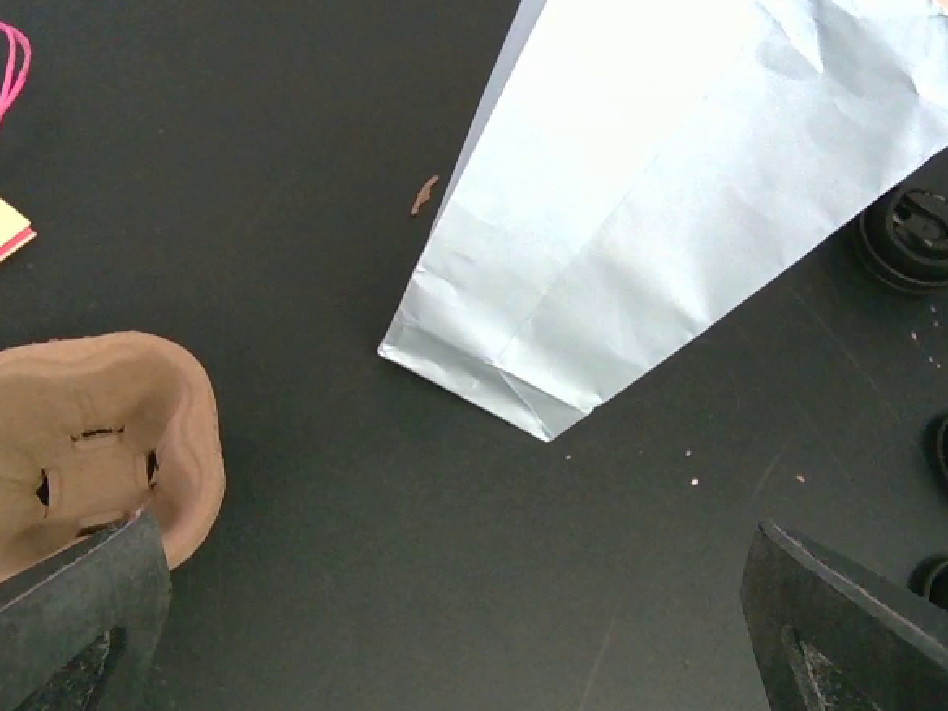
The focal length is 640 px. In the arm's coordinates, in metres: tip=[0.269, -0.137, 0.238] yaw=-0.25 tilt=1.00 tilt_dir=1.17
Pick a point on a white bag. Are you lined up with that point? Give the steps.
White bag: at (695, 109)
Going straight down, the gripper lands at: (338, 664)
Error right in the image ≈ 0.074 m
Error up in the image ≈ 0.135 m
Image right, in the arm's axes = (cos(yaw), sin(yaw)) = (cos(-0.25), sin(-0.25)) = (0.969, -0.247)
Image up, in the arm's axes = (-sin(yaw), cos(yaw)) = (0.247, 0.969)
Move = error right * image right + error up * image up = 0.074 * (0.969, -0.247) + 0.135 * (0.247, 0.969) = (0.105, 0.113) m
Target = tip + move = (0.269, -0.137) + (0.105, 0.113) = (0.374, -0.024) m
Distance to move = sqrt(0.105^2 + 0.113^2) = 0.154 m
Lined up (within 0.02 m)? 0.154 >= 0.02, so no
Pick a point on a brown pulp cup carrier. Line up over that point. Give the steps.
Brown pulp cup carrier: at (64, 437)
Going straight down, the gripper lands at: (338, 664)
Error right in the image ≈ -0.133 m
Error up in the image ≈ 0.085 m
Image right, in the arm's axes = (cos(yaw), sin(yaw)) = (cos(-0.25), sin(-0.25)) = (0.969, -0.247)
Image up, in the arm's axes = (-sin(yaw), cos(yaw)) = (0.247, 0.969)
Move = error right * image right + error up * image up = -0.133 * (0.969, -0.247) + 0.085 * (0.247, 0.969) = (-0.108, 0.115) m
Target = tip + move = (0.269, -0.137) + (-0.108, 0.115) = (0.161, -0.022) m
Distance to move = sqrt((-0.108)^2 + 0.115^2) = 0.158 m
Lined up to begin with (within 0.02 m)? 0.158 >= 0.02, so no
